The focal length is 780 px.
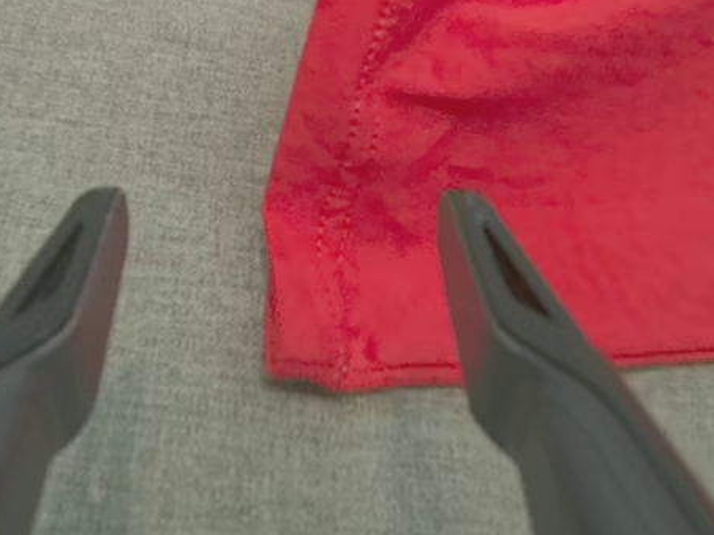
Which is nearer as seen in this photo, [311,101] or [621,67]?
[311,101]

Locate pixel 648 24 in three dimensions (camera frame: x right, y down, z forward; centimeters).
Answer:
(6.4, -5.4, 17.1)

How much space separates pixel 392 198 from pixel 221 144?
38 mm

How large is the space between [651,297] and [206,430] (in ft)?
0.301

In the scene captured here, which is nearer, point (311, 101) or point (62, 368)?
point (62, 368)

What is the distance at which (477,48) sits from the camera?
0.159m

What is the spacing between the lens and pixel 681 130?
17.7 centimetres

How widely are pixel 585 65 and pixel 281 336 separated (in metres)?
0.089

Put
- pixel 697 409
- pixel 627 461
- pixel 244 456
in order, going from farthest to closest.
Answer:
1. pixel 697 409
2. pixel 244 456
3. pixel 627 461

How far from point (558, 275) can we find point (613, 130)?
0.038m

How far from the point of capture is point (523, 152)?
0.546 ft

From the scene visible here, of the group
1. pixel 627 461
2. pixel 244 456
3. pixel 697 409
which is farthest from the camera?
pixel 697 409

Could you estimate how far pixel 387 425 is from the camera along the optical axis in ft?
0.454

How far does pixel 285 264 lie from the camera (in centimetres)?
14.2

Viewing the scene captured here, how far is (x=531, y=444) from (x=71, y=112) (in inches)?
4.56

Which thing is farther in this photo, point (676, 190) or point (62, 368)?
point (676, 190)

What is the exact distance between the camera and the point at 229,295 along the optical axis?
0.466ft

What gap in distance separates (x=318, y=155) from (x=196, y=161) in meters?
0.026

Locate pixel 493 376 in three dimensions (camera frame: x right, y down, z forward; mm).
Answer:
(15, 11, 88)

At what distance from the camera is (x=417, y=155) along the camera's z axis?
0.154 m

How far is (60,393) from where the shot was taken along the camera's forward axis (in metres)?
0.078

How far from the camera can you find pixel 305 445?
5.23 inches

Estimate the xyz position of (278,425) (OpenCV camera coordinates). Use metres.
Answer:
(-0.013, 0.026, 0.133)
